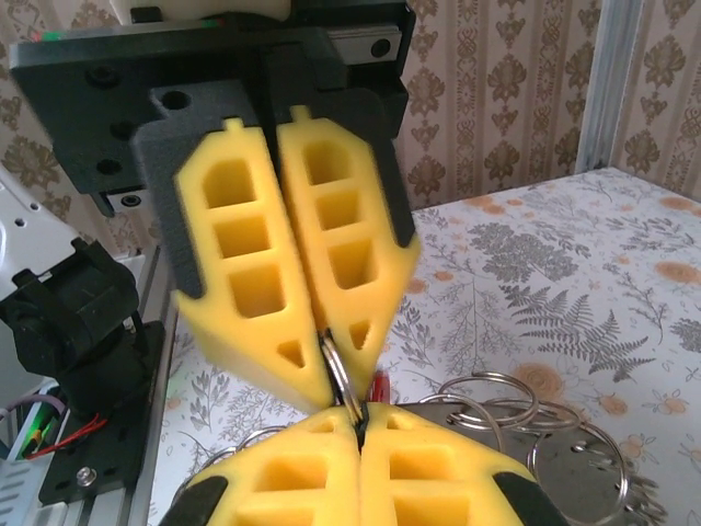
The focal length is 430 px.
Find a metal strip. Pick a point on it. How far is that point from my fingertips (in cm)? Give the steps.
Where the fingertips would meet: at (359, 425), depth ≈ 9.3 cm
Metal strip: at (619, 22), depth ≈ 65.7 cm
Ahead = object depth − fingertip depth = 65.7 − 9.3 = 56.4 cm
Right of the fingertips ≈ 41.2 cm
Down from the fingertips ≈ -40.9 cm
Distance = √(ahead² + right² + down²) = √(56.4² + 41.2² + (-40.9)²) = 80.9 cm
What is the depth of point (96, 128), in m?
0.10
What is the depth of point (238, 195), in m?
0.10
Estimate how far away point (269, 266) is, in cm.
8.9
